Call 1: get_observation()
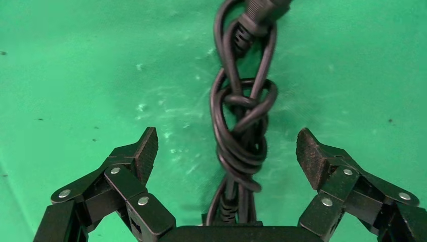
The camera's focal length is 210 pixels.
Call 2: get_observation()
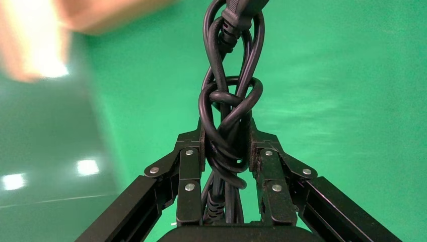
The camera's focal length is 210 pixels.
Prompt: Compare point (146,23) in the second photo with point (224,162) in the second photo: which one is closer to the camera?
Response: point (224,162) in the second photo

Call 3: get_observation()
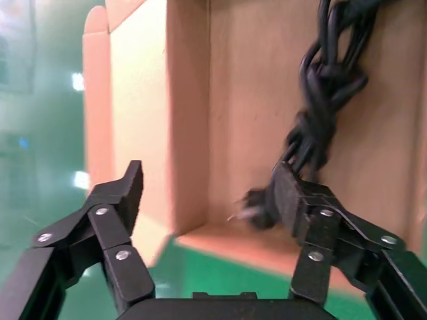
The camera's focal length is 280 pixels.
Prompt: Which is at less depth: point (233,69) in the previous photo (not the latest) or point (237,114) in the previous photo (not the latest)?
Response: point (237,114) in the previous photo (not the latest)

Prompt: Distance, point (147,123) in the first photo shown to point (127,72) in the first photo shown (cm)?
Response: approximately 4.6cm

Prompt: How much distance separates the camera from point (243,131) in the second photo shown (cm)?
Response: approximately 14.6cm

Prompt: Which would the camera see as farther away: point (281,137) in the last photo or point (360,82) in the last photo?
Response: point (281,137) in the last photo

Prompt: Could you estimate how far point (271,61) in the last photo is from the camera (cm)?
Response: approximately 23.7cm

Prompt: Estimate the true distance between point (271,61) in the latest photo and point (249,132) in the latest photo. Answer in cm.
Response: approximately 6.1cm

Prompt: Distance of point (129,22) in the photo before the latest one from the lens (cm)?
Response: approximately 32.5cm

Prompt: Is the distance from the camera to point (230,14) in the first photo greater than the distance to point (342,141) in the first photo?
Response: nope

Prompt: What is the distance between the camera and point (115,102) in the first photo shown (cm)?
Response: approximately 18.7cm

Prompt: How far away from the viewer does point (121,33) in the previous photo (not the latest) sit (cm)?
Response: approximately 33.6cm

